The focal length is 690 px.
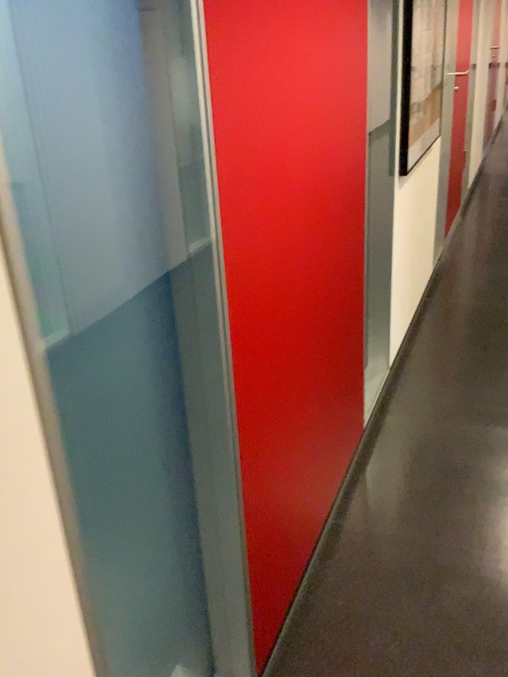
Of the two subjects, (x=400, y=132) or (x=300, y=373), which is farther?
(x=400, y=132)

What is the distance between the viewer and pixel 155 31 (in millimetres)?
980

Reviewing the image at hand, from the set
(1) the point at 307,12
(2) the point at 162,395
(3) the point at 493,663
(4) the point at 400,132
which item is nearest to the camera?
(2) the point at 162,395

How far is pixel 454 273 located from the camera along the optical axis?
13.5ft

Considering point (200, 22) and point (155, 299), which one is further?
point (155, 299)

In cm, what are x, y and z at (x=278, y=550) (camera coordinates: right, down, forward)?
(6, 51, 164)

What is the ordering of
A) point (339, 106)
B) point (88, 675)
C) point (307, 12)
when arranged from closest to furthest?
point (88, 675), point (307, 12), point (339, 106)

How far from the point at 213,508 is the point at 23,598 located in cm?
62

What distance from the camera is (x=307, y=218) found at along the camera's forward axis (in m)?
1.57

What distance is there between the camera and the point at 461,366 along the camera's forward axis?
2.95 m

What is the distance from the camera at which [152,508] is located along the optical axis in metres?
1.20

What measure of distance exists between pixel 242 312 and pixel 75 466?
436 mm

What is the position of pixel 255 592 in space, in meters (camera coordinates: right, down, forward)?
(0.00, 0.54, 1.46)

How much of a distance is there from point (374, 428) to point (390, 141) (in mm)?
1028

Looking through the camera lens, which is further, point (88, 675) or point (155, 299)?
point (155, 299)

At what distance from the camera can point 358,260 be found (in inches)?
83.9

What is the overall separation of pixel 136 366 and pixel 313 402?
0.74 m

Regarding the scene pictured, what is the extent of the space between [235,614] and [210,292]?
27.9 inches

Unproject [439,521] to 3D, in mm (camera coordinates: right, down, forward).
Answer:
(552, 545, 2054)

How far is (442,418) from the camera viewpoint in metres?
2.59

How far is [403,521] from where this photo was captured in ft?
6.77

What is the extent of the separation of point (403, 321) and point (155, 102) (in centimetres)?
228

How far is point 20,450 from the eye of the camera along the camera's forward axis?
0.68 m
